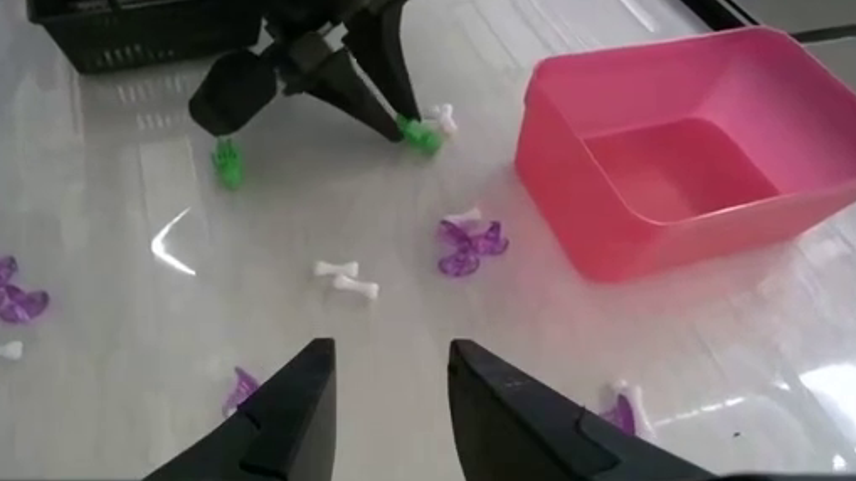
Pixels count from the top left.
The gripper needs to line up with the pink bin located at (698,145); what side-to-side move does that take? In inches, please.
right by 9.0in
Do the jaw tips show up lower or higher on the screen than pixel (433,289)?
lower
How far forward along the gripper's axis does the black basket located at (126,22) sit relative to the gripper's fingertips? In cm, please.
29.4cm
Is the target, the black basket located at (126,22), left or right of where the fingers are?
left
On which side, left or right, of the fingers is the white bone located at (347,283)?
left
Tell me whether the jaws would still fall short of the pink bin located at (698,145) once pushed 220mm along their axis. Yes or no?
yes
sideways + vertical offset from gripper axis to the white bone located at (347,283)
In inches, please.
left by 0.6in, down by 2.1in
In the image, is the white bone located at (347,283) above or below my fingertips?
above
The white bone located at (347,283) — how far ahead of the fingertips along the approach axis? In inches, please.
7.3in
